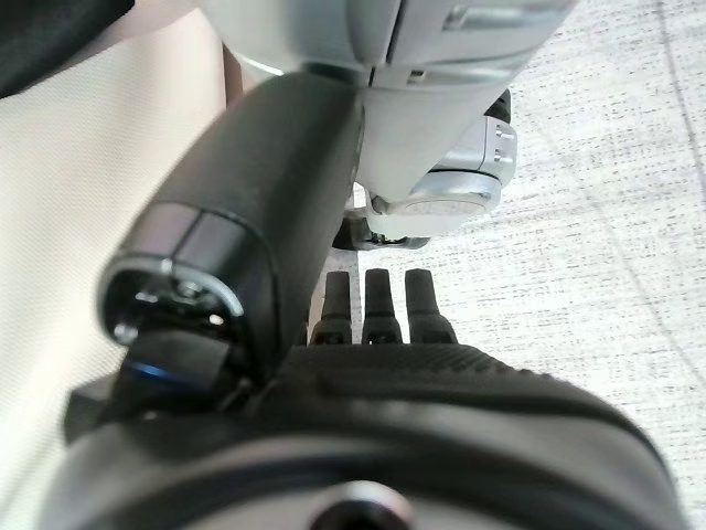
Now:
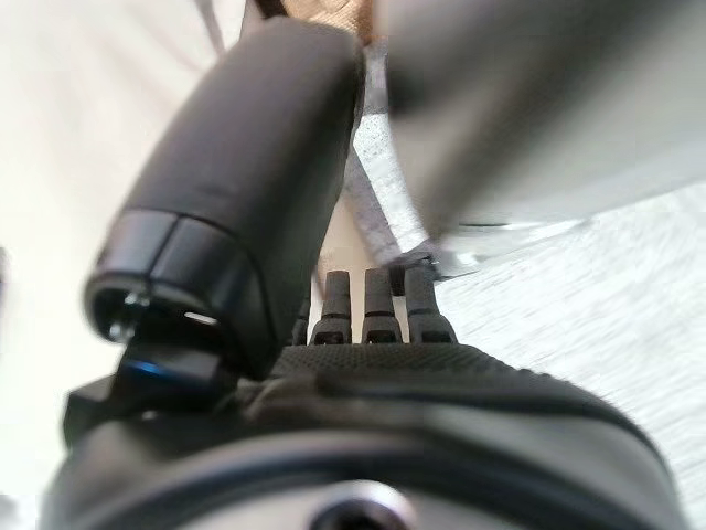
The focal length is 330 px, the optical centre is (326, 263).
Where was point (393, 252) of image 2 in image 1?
[347, 205]
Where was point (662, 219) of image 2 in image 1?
[604, 257]
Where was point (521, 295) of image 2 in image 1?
[446, 284]
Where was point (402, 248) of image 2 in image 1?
[356, 205]
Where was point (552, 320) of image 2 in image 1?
[464, 317]
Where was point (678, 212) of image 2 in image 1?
[623, 257]
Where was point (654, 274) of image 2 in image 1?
[574, 306]
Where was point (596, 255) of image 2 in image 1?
[529, 271]
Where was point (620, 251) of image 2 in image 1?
[552, 274]
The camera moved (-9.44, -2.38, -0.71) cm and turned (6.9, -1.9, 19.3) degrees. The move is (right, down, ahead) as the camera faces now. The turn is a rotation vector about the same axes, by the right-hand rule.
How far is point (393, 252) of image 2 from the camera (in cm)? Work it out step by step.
Match in image 1: (347, 205)
Lens distortion: small
Corrected for the turn = (347, 205) rotated by (-6.9, 1.9, -19.3) degrees = (344, 239)
Disparity in x = 344 − 393 = -49 px
Pixels from centre = 344 − 326 = 18 px
Depth = (focal length × move right − pixels from centre × move ahead) ÷ disparity = (330 × (-9.44) − 18 × (-0.71)) ÷ (-49) = (-3115.2 − (-12.78)) ÷ (-49) = -3102.42 ÷ (-49) = 63.3 cm
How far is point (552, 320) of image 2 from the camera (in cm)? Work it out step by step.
Match in image 1: (464, 317)
Lens distortion: small
Corrected for the turn = (464, 317) rotated by (-6.9, 1.9, -19.3) degrees = (497, 306)
Disparity in x = 497 − 552 = -55 px
Pixels from centre = 497 − 326 = 171 px
Depth = (focal length × move right − pixels from centre × move ahead) ÷ disparity = (330 × (-9.44) − 171 × (-0.71)) ÷ (-55) = (-3115.2 − (-121.41)) ÷ (-55) = -2993.79 ÷ (-55) = 54.4 cm
